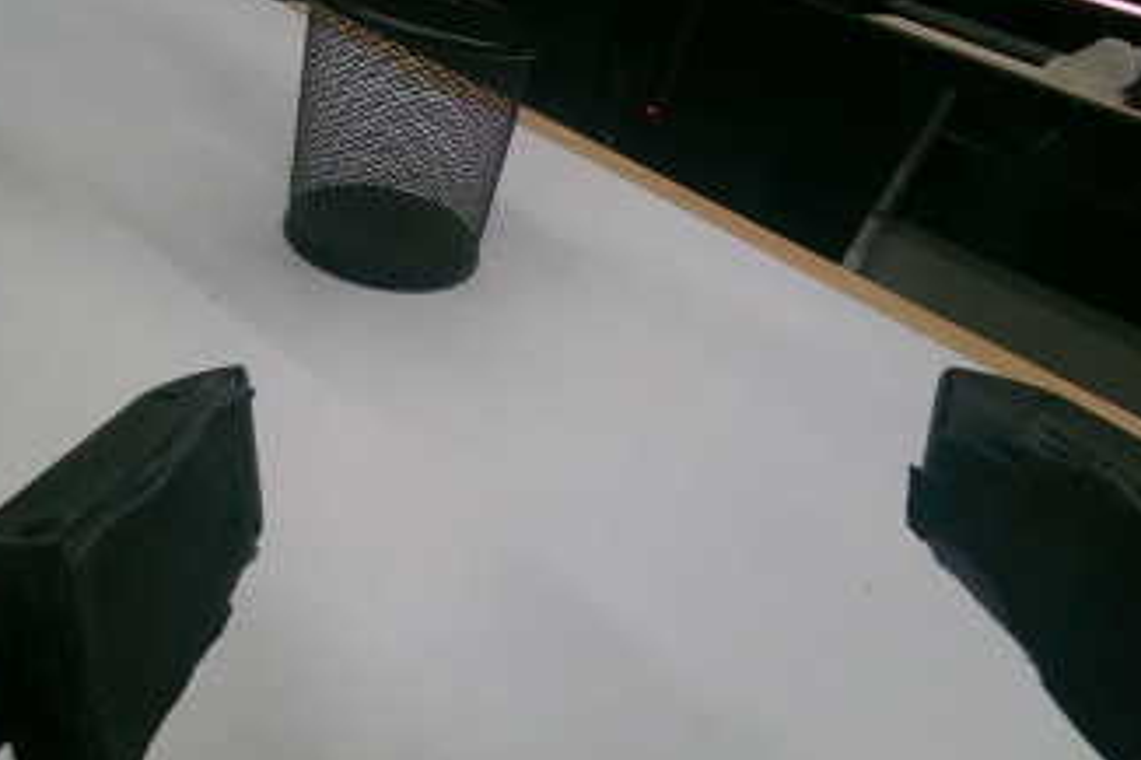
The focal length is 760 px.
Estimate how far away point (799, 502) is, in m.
0.255
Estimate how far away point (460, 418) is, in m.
0.245
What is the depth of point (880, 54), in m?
1.146
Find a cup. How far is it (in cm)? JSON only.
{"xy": [421, 54], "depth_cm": 25.2}
